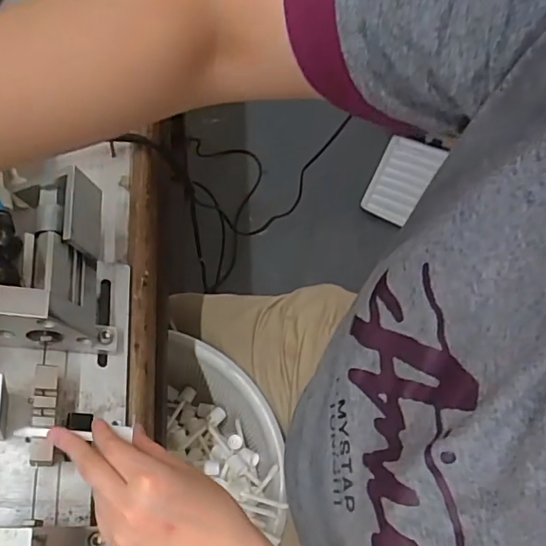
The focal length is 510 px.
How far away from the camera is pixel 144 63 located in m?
0.260

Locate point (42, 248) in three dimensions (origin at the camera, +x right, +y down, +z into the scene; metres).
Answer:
(-0.165, -0.015, 0.355)

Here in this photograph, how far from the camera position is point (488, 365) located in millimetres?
229

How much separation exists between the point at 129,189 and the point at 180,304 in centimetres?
23.1

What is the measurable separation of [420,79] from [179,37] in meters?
0.107

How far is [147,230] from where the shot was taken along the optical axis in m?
0.477

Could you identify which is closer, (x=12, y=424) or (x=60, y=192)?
(x=12, y=424)

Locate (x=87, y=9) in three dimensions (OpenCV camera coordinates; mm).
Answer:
(-84, -109, 245)

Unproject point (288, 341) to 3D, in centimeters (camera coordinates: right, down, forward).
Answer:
(1.3, 8.3, 58.5)

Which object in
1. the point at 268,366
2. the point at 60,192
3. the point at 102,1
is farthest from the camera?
the point at 268,366

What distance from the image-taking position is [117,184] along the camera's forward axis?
1.638 feet

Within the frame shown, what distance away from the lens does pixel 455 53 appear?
0.232 meters

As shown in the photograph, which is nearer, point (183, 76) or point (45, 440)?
point (183, 76)

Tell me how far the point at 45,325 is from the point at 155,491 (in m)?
0.148

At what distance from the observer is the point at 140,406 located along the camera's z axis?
39.8 cm

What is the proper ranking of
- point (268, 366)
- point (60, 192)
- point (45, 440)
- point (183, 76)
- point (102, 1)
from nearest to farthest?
point (102, 1), point (183, 76), point (45, 440), point (60, 192), point (268, 366)

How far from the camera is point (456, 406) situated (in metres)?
0.235

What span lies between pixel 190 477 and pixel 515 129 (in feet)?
0.752

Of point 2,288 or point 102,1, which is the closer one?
point 102,1

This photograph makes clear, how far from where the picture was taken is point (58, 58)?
0.792ft

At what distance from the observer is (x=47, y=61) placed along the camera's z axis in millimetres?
240

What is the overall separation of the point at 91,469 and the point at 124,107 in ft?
0.657

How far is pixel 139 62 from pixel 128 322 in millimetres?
221
